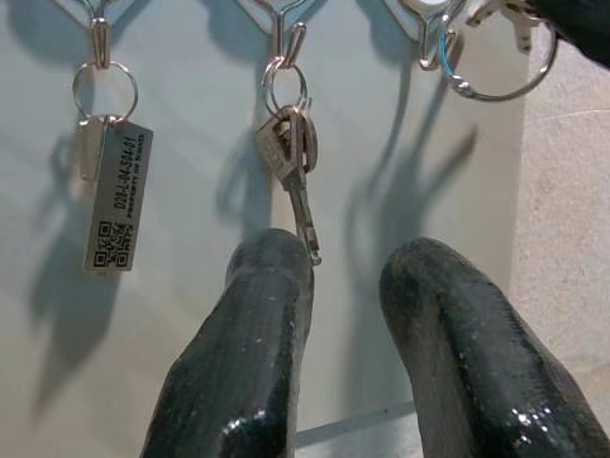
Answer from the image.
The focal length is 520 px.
When you look at this picture and think about how far things are from the camera, which would you say is nearer, the spot at (371, 175) or the spot at (480, 284)? -> Closer: the spot at (480, 284)
Tell which is farther away: the spot at (554, 209) or the spot at (157, 239). -> The spot at (554, 209), it's more distant.
depth of the spot at (337, 162)
Report lengths in cm. -> Maybe 20.4 cm.
Where along the depth axis is the spot at (174, 149), counting from the camera in cm? -> Close to 17.7 cm.
What distance is the spot at (322, 120) from the camera at in cm? -> Depth: 19.7 cm.
how far between the spot at (157, 239) and the spot at (337, 162)
Report lengths in cm. -> Somewhere around 7.4 cm.
